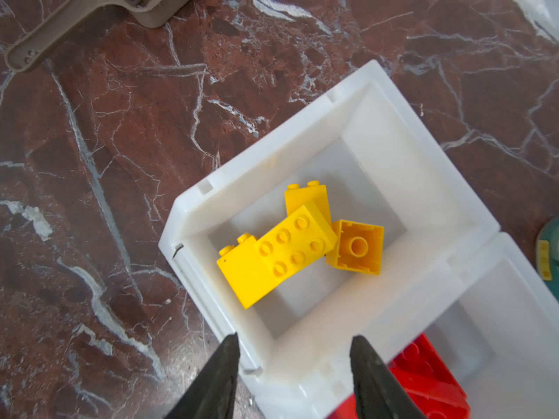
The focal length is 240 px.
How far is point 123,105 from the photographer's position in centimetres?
22.1

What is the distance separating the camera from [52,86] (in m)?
0.224

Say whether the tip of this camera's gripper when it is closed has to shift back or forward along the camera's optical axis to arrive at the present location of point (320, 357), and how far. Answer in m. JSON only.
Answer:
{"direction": "forward", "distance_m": 0.029}

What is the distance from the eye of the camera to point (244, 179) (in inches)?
5.63

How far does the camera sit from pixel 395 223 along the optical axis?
203 mm

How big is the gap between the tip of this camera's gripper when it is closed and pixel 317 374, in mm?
41

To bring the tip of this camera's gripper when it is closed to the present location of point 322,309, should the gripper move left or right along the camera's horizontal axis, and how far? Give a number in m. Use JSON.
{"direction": "right", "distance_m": 0.027}

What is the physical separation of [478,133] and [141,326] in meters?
0.343

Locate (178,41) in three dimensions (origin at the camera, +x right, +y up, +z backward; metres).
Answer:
(-0.095, 0.147, -0.228)

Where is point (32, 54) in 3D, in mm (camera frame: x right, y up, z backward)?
(-202, 119, -206)

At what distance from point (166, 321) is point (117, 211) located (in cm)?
9.7

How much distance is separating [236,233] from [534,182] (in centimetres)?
28.3

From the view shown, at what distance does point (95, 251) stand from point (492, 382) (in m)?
0.335

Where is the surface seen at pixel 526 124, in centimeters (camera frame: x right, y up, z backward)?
(24.2, 7.8, -21.6)

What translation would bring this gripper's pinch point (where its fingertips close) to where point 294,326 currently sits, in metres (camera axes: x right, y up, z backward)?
(0.007, -0.038, -0.096)

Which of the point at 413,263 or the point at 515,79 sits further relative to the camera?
the point at 515,79

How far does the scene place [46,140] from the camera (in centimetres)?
21.8

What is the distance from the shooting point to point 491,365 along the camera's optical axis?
18.4cm

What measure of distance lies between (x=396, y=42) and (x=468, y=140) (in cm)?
11.4

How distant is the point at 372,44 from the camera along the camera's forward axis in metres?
0.227

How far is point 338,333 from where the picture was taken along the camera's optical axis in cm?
13.2

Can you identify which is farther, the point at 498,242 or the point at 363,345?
the point at 498,242

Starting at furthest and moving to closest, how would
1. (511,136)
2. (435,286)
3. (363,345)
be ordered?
(511,136) → (435,286) → (363,345)

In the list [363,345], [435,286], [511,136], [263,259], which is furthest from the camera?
[511,136]

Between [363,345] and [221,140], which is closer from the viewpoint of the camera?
[363,345]

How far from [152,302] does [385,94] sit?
0.743 ft

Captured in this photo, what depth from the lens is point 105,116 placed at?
0.723ft
